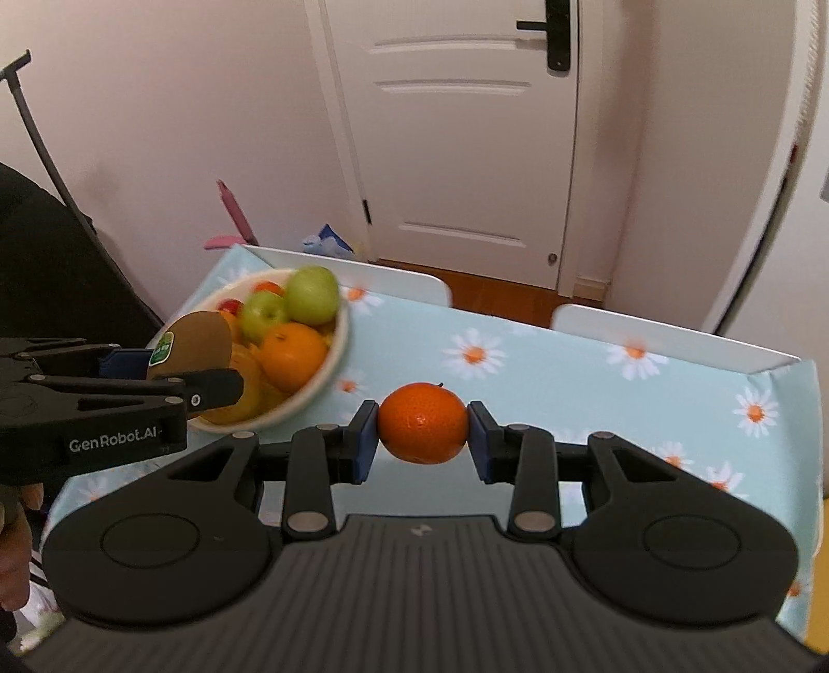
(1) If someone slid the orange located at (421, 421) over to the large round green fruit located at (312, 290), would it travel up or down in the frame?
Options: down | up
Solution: up
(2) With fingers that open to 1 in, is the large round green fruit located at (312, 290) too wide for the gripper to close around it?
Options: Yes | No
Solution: Yes
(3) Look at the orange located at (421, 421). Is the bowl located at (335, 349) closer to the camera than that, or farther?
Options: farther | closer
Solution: farther
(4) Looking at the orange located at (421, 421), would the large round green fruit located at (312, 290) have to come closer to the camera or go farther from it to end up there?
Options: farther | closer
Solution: closer
